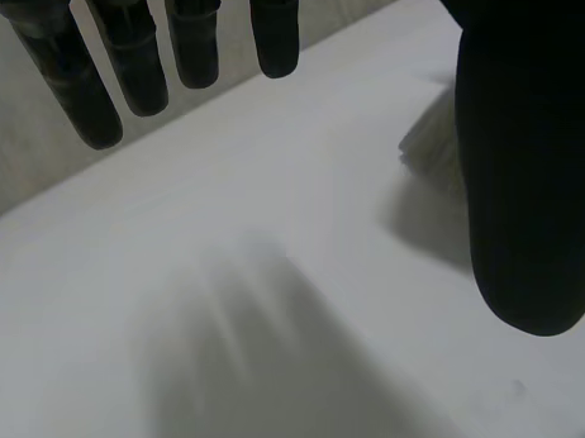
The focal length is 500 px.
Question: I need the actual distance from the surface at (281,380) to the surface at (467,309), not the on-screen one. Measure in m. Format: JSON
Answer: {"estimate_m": 0.082}

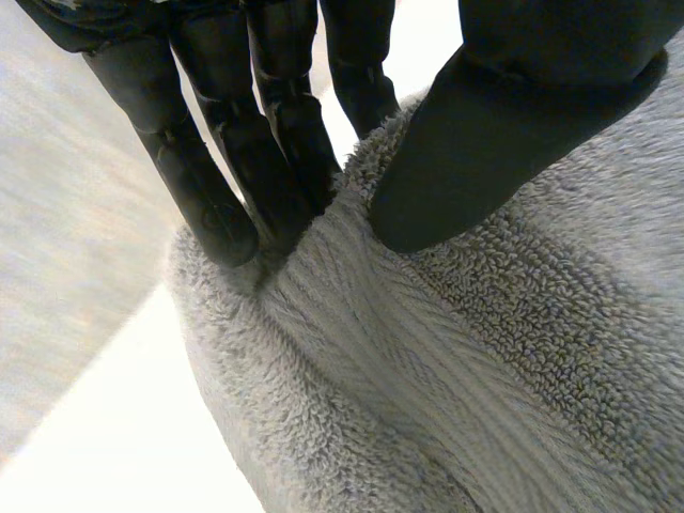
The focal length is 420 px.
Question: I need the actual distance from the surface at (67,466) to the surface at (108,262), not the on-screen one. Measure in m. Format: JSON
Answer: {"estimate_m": 0.257}

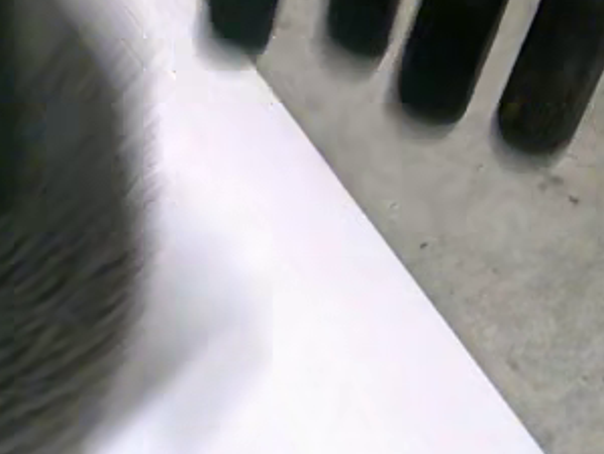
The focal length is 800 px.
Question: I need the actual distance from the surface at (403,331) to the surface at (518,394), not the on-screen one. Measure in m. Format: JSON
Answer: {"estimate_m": 0.106}

